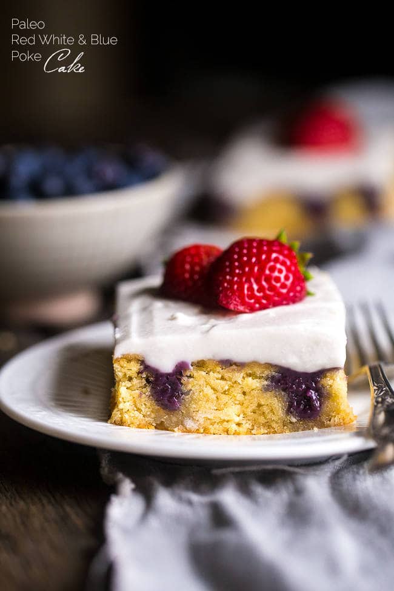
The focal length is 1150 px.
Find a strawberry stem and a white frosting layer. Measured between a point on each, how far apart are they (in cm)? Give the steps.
Strawberry stem: at (299, 256), depth ≈ 36.6 cm
White frosting layer: at (231, 330), depth ≈ 33.3 cm
Offset in the image plane ≈ 3.2 cm
Depth offset = 36.6 - 33.3 = 3.3 cm
Total distance = √(offset in the image plane² + depth offset²) = √(3.2² + 3.3²) = 4.6 cm
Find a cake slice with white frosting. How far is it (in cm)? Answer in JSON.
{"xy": [230, 360], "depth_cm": 33.6}
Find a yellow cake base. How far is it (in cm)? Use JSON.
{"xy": [222, 400], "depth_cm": 34.0}
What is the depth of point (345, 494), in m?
0.309
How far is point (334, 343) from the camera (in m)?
0.332
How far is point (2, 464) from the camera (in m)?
0.339
